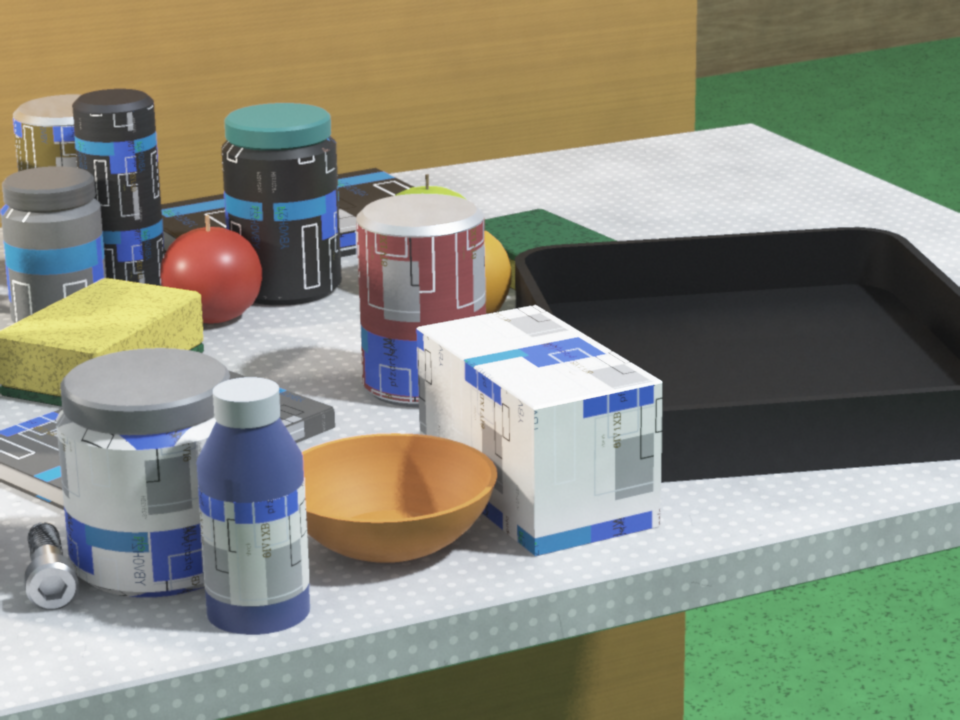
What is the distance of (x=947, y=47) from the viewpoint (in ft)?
19.888

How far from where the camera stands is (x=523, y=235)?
150.2 cm

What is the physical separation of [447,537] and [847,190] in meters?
0.712

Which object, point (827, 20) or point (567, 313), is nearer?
point (567, 313)

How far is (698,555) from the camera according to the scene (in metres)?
1.096

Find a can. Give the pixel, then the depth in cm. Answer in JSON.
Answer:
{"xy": [414, 282], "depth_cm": 125.3}

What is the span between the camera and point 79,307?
1.340m

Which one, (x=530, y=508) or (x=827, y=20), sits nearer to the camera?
(x=530, y=508)

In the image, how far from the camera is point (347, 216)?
5.197 feet

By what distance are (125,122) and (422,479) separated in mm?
404

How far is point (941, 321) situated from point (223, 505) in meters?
0.546

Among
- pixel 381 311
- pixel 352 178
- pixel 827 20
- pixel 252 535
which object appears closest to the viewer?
pixel 252 535

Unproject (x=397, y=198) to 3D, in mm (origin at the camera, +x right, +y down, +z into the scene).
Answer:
(-49, -95, 1299)

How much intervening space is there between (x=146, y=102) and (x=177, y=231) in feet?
0.468

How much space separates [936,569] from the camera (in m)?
3.055

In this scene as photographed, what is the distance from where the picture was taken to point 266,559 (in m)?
1.011

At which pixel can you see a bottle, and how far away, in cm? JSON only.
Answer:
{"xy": [252, 513], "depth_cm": 100.2}

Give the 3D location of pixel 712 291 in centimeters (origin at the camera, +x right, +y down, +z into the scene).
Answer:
(15.4, -4.5, 145.7)

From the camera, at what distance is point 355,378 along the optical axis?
1.330 metres
